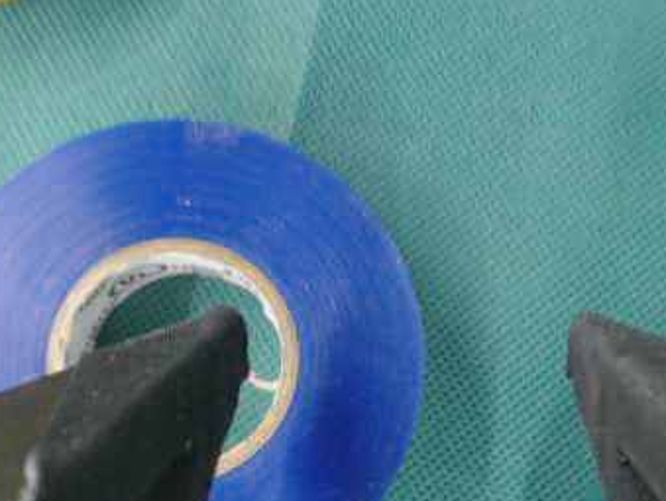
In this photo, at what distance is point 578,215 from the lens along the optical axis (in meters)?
0.215

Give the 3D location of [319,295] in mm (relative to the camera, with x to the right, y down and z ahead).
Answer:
(-2, 7, 194)

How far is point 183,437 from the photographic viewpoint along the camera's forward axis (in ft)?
0.413

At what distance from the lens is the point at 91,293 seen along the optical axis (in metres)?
0.195

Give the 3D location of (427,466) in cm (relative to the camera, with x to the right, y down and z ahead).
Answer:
(1.5, 3.5, 20.6)

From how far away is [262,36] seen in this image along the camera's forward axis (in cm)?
22.1

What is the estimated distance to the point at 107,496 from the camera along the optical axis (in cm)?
10.2

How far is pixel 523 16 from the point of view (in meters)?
0.222

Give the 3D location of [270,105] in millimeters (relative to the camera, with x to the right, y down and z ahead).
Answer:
(-11, -25, 219)

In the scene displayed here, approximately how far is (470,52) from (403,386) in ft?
0.209

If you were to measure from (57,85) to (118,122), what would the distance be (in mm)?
12

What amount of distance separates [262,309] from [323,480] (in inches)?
1.39

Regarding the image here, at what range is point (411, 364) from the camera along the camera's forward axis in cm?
19.1

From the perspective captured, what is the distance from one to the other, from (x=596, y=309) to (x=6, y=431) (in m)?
0.128

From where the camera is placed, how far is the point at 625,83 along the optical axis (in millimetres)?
219

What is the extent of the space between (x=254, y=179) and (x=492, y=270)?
0.144 ft

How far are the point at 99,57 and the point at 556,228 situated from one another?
83 mm

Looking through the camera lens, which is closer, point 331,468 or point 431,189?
point 331,468

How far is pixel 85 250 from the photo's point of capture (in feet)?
0.640

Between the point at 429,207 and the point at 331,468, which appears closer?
the point at 331,468

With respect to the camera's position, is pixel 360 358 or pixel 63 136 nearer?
pixel 360 358
